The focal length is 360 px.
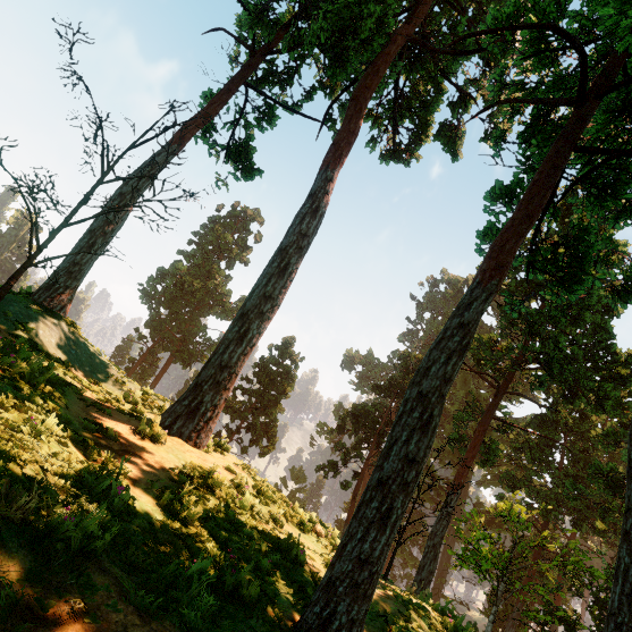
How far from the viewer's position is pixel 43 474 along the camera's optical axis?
3.71m

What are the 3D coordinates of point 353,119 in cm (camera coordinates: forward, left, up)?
(1426, -140, 745)

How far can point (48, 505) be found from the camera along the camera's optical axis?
3.01 metres

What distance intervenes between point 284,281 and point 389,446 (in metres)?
7.24

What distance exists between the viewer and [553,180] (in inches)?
299

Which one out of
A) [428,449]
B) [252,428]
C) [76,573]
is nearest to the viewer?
[76,573]

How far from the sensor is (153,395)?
41.8ft

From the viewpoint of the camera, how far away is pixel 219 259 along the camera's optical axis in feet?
185

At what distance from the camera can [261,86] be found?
74.4 ft

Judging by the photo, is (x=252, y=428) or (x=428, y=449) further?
(x=252, y=428)

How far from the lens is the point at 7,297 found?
397 inches

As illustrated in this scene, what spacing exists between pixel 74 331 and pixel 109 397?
3502mm

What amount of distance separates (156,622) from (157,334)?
54396 mm

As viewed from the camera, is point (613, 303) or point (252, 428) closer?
point (613, 303)

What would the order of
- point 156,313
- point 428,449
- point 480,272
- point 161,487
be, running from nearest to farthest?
point 428,449 → point 161,487 → point 480,272 → point 156,313

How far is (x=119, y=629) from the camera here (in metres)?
2.34

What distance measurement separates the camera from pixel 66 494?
11.8 ft

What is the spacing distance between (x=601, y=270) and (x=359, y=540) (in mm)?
17227

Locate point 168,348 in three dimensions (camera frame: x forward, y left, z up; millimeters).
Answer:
(48125, 19914, -4533)

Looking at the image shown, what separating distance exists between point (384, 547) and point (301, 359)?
36.6 meters

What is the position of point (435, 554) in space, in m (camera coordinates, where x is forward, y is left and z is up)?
(22.30, -7.42, -14.95)

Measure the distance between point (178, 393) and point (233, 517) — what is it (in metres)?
64.2

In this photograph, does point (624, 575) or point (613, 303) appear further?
point (613, 303)
